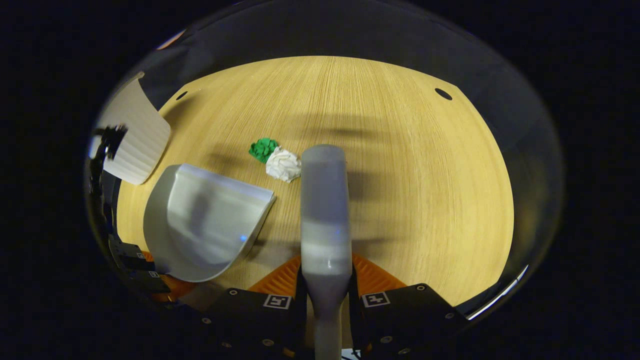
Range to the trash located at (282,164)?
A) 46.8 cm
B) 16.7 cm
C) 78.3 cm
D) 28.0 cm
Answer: B
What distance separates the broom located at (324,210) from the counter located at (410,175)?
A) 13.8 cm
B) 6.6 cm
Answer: A
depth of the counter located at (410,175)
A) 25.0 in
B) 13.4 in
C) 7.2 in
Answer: C
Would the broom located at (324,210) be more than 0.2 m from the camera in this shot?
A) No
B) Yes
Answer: A
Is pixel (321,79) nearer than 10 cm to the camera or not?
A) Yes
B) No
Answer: B
